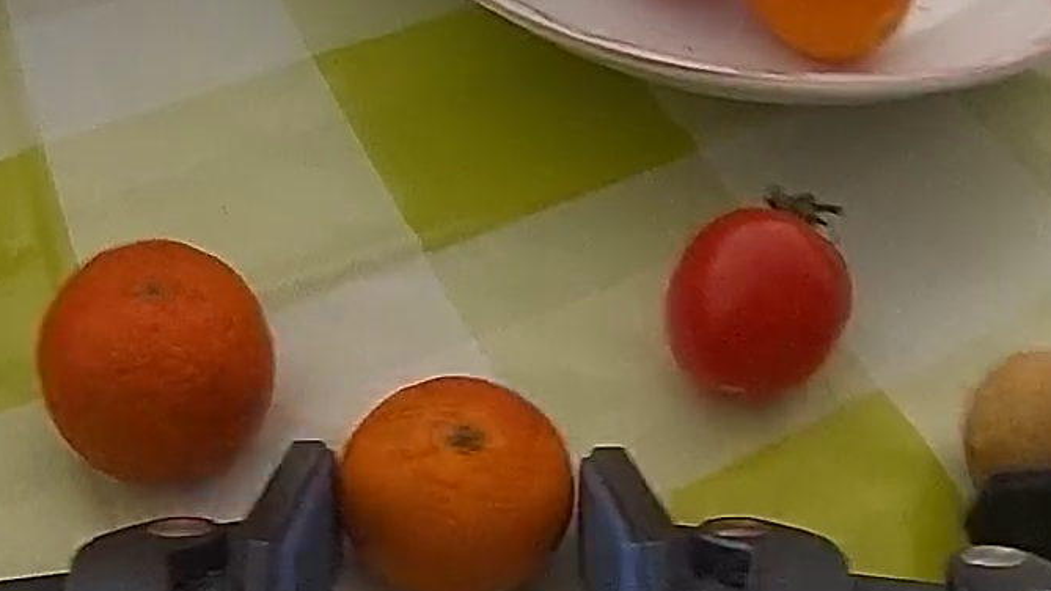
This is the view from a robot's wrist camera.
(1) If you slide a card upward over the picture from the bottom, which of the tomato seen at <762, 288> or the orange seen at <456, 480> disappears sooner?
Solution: the orange
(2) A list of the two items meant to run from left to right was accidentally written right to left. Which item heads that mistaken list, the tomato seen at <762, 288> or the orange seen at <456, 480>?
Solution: the tomato
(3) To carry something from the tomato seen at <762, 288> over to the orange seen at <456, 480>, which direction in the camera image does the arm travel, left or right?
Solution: left
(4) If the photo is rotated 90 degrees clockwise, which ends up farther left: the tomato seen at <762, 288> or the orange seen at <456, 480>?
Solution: the orange
